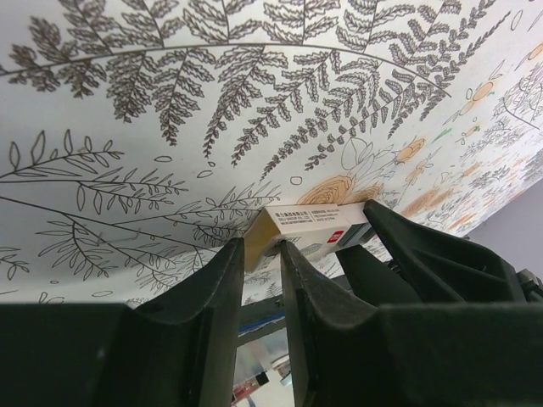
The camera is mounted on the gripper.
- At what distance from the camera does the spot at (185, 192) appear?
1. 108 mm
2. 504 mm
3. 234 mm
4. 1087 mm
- 1
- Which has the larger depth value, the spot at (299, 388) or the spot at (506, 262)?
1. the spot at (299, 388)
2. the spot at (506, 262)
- 2
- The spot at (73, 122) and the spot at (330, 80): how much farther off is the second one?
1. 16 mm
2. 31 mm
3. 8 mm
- 2
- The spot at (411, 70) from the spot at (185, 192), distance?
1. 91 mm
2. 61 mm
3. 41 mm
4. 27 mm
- 1
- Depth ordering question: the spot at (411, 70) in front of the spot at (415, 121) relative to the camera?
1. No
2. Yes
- 2
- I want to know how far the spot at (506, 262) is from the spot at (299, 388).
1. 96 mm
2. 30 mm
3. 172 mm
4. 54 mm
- 3
